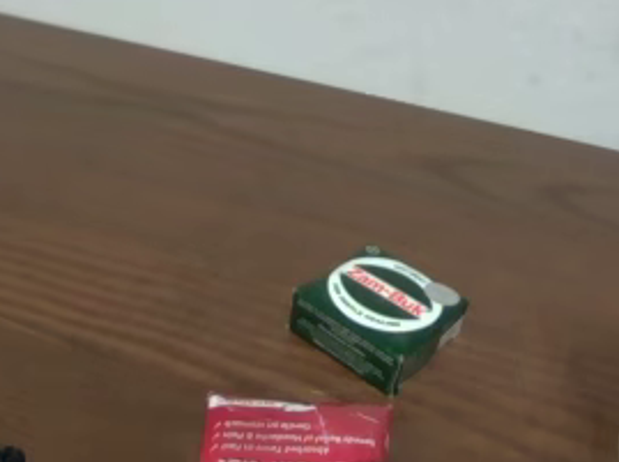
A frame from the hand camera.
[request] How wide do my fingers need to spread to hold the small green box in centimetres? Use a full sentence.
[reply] The width across the small green box works out to 6.1 centimeters.
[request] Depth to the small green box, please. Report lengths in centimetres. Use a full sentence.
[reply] The small green box sits 34.3 centimeters from the camera.
